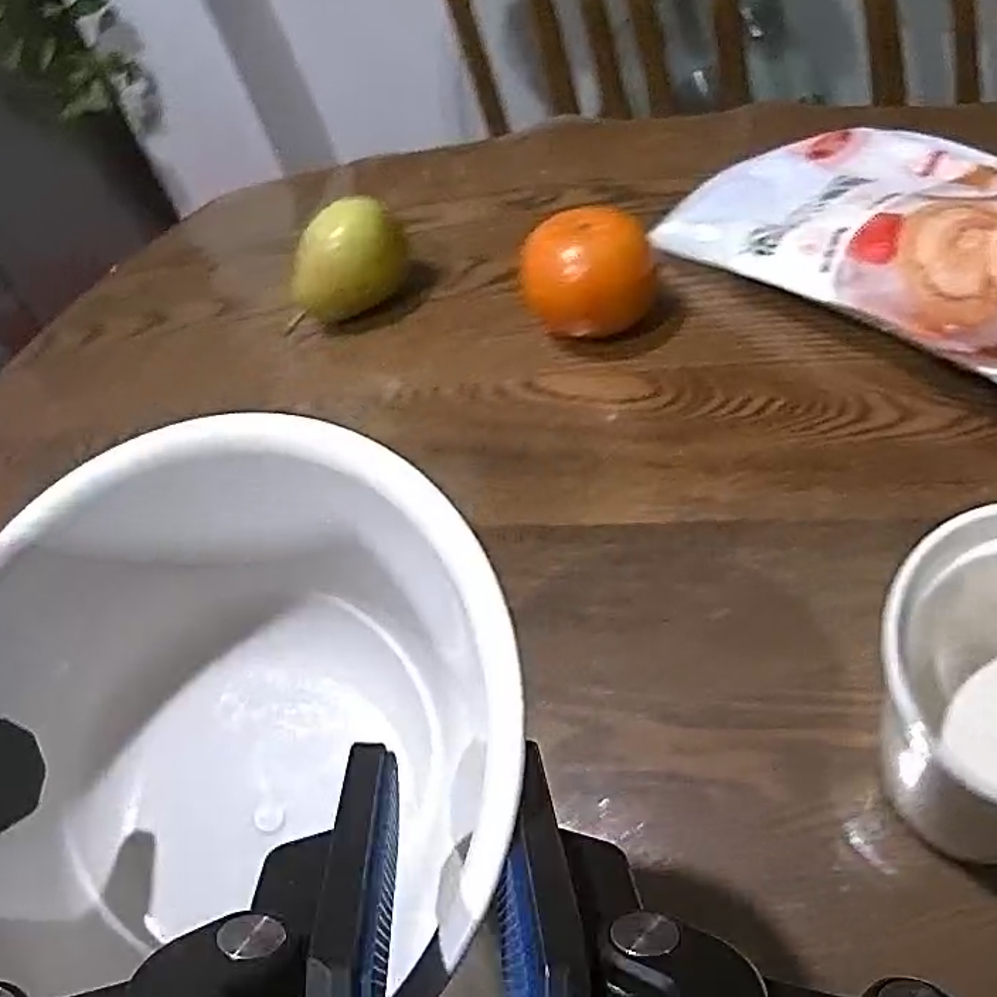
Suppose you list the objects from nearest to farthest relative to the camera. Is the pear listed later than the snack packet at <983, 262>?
yes
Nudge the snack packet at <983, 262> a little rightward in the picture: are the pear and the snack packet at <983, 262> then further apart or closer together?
further apart
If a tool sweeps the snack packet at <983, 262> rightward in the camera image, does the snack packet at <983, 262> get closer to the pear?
no
